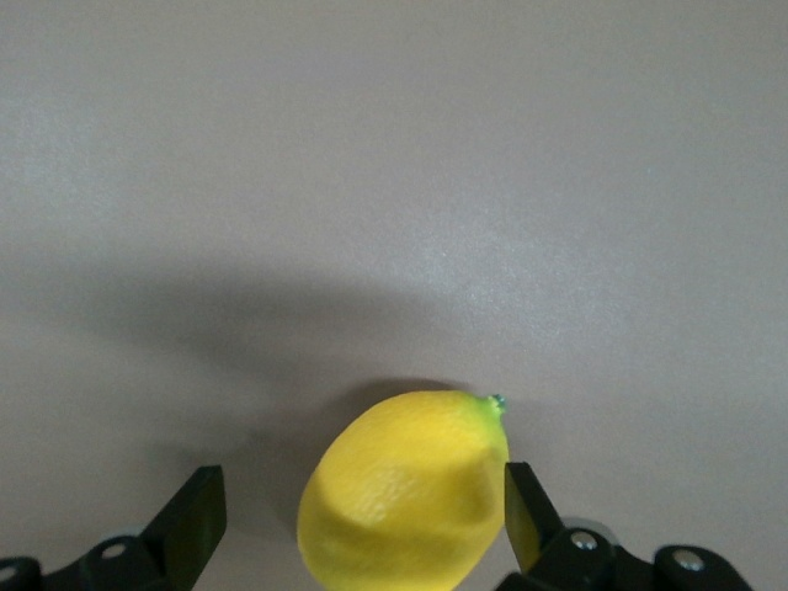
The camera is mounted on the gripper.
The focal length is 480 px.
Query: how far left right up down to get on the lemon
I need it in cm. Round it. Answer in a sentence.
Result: Translate 1 cm to the right and 0 cm down.
